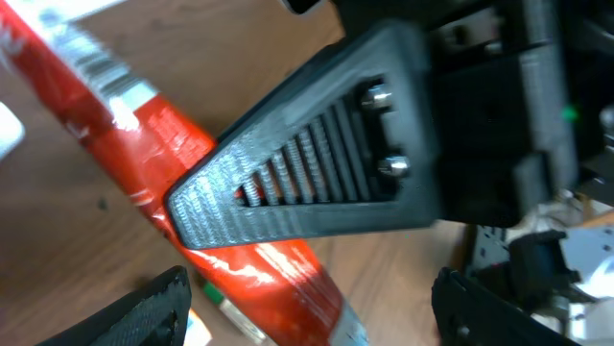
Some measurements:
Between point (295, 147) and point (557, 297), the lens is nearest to point (295, 147).
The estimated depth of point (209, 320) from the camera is 0.352 m.
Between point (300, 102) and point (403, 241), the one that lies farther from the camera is point (403, 241).
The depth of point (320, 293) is 0.094 m.
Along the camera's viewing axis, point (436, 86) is 0.097 m out.
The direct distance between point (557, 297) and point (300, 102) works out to 0.423 m.
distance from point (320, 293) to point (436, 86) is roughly 0.073 m
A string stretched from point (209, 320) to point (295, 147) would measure 0.337 m.
